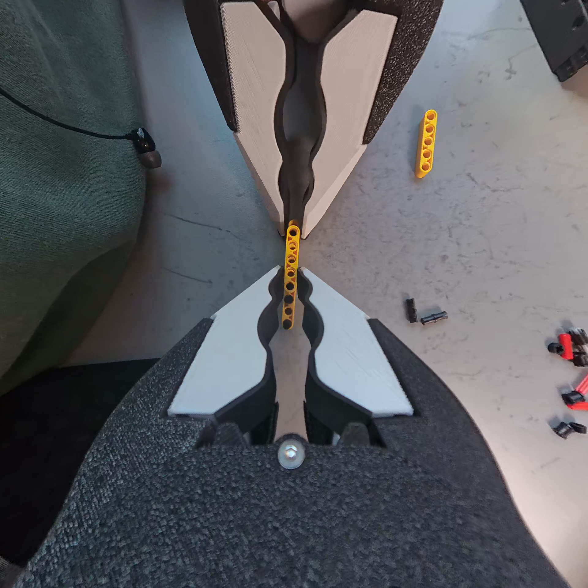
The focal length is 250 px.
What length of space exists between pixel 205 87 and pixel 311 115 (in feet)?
0.249

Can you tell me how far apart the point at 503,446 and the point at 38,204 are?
0.294m

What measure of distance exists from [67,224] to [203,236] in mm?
70

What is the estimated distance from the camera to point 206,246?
17.1 cm

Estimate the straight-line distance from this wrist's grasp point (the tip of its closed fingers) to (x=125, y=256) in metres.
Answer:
0.113

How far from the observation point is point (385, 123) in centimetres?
16.6

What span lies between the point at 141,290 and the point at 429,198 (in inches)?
8.15

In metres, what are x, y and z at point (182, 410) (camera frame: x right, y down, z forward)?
(-0.029, 0.030, 0.064)

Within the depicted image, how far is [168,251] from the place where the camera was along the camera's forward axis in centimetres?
17.1

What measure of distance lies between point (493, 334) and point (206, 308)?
194 millimetres

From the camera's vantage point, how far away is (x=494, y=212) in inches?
6.44

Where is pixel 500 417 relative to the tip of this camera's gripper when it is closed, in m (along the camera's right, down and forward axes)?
(0.138, 0.097, 0.012)

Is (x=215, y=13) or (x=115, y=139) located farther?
(x=115, y=139)

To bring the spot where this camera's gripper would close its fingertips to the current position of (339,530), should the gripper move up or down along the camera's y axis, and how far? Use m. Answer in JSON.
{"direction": "down", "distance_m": 0.054}

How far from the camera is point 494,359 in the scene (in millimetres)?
164

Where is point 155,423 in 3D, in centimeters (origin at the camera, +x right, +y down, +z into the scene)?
(-3.4, 3.2, 6.1)

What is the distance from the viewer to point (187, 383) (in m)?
0.070

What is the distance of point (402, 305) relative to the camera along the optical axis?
0.546 ft

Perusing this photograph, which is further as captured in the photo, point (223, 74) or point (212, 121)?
point (212, 121)

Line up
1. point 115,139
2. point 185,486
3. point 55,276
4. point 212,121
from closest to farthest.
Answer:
point 185,486 → point 55,276 → point 115,139 → point 212,121

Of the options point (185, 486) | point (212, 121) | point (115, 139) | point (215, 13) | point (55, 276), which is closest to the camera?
point (185, 486)

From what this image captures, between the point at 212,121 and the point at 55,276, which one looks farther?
the point at 212,121

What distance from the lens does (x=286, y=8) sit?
10.4cm

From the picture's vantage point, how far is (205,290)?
171mm

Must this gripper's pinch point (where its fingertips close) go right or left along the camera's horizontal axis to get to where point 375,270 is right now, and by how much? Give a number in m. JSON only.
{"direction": "right", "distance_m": 0.055}

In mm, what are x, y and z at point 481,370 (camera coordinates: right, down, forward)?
(125, 51, 165)

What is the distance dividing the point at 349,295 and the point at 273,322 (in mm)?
78
